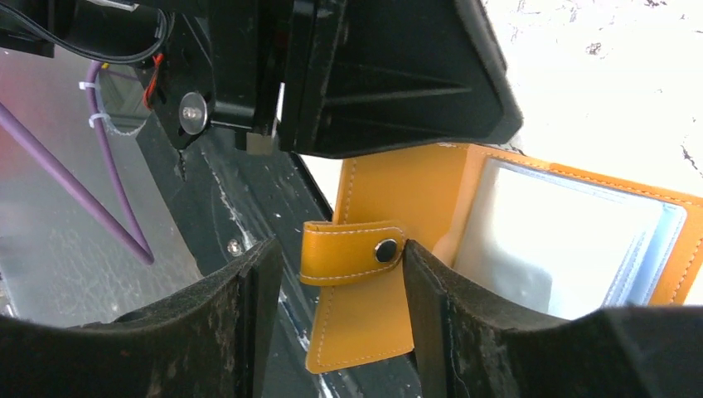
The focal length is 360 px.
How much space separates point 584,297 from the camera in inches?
5.59

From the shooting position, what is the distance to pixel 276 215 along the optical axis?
0.778ft

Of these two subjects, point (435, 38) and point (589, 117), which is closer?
point (435, 38)

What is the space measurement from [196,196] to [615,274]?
259 millimetres

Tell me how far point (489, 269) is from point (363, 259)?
0.220 feet

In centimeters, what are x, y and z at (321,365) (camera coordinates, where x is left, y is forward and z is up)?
(1.4, 15.1, -6.9)

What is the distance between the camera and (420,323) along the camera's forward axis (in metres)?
0.109

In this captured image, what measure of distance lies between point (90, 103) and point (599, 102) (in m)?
0.390

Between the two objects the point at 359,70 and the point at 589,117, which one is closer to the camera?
the point at 359,70

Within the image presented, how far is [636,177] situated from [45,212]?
1.774 feet

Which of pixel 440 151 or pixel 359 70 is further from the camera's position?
pixel 440 151

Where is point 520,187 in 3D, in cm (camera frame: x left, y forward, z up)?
(-7.3, 15.6, 0.6)

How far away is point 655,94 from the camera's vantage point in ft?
0.448

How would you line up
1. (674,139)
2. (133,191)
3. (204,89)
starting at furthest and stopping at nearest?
1. (133,191)
2. (204,89)
3. (674,139)

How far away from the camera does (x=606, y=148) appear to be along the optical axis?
0.146 metres

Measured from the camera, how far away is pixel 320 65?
85 mm

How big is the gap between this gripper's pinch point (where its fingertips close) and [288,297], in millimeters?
105

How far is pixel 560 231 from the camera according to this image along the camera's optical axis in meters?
0.147

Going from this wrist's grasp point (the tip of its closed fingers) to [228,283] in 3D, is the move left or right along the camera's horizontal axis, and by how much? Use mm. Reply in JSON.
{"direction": "left", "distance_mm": 28}

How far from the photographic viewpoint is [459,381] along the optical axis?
69mm

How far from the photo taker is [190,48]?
0.835 feet

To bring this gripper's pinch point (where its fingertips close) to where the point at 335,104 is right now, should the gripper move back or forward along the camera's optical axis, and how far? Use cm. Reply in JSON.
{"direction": "back", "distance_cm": 4.3}

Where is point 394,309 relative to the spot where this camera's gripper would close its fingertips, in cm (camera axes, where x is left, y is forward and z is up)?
(-2.3, 1.0, -2.9)

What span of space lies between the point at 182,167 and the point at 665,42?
0.944 feet

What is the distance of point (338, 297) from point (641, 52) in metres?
0.151

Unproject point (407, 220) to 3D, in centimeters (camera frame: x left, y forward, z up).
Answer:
(-2.3, 15.1, -0.8)

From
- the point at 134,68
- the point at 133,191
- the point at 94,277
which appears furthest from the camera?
the point at 94,277
